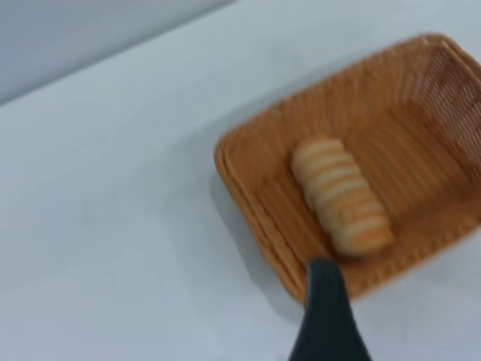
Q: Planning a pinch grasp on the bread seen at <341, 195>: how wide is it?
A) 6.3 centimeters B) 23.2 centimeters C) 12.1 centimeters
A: A
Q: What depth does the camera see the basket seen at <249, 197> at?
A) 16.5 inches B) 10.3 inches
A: A
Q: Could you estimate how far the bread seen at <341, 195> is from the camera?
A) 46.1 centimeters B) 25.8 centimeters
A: A
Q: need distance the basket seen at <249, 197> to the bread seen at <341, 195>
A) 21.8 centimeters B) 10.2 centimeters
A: B
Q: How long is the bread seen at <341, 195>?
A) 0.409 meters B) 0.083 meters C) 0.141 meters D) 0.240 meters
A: C
